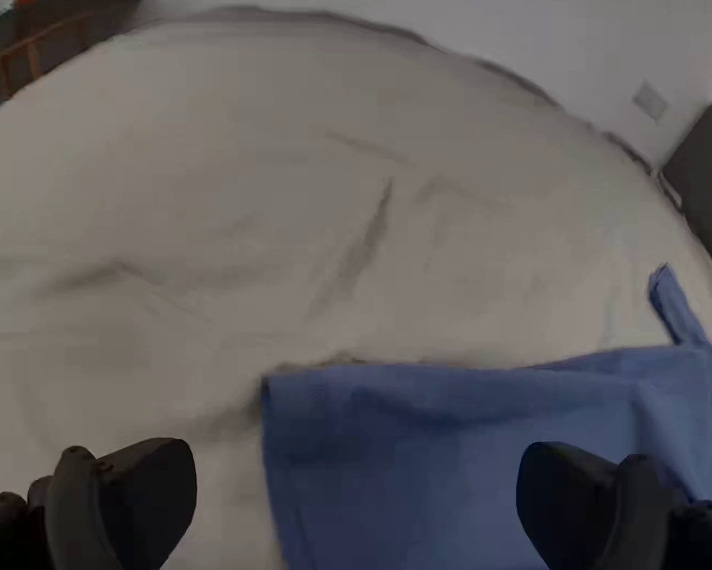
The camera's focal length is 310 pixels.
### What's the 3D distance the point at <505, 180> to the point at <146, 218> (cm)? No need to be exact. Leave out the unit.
32

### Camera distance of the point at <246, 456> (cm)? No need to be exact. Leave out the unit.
11

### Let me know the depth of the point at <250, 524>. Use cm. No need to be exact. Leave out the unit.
9

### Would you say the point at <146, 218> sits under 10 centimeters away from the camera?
no

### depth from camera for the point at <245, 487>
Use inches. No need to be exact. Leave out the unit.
4

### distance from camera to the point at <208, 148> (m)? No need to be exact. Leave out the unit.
0.21

